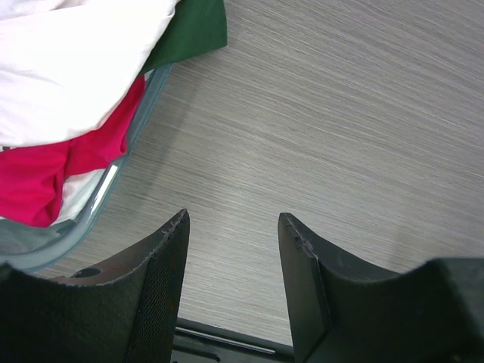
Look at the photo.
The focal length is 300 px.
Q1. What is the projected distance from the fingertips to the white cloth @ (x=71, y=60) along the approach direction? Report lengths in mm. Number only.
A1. 128

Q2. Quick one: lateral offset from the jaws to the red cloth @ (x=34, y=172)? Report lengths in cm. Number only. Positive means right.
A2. -17.5

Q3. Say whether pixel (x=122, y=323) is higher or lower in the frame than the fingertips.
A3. lower

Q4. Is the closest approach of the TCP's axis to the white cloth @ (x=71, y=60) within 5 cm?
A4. no

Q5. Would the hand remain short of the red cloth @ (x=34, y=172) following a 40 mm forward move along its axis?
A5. yes

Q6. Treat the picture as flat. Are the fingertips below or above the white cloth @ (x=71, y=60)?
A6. below

